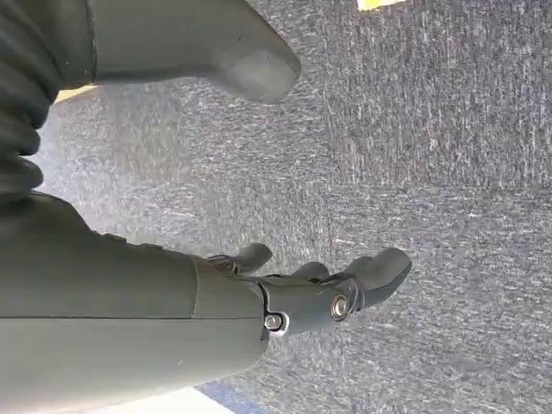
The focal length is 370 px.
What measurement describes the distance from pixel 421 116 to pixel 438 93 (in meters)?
0.044

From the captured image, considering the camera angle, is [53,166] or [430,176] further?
[53,166]

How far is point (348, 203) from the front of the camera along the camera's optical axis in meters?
0.731

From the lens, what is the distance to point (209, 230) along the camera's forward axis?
42.28 inches

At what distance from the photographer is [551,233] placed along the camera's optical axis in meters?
0.503

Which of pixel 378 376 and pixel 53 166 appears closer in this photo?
pixel 378 376

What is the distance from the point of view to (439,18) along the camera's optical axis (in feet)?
1.767

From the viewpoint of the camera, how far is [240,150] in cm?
90.9

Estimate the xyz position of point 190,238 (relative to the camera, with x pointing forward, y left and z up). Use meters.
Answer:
(1.148, 0.255, -0.095)

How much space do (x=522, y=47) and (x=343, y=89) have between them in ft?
0.955

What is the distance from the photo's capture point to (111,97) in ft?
4.157

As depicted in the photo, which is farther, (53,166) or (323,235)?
(53,166)

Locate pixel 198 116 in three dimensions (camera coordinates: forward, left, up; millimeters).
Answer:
(986, 197, 233)

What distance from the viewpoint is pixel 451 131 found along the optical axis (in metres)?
0.566

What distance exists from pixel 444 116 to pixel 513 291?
29.8 centimetres

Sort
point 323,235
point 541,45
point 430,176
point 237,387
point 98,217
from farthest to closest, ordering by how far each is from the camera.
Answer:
point 98,217 → point 237,387 → point 323,235 → point 430,176 → point 541,45

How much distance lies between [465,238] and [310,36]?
461 mm

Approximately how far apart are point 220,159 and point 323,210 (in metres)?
0.329

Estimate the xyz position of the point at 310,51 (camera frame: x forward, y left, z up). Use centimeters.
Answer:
(71.0, -6.8, 29.7)

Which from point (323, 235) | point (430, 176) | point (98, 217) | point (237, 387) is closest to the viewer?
point (430, 176)

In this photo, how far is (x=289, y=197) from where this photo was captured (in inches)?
32.93

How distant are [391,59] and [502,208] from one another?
0.981 feet

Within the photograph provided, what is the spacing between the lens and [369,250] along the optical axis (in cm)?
72.2
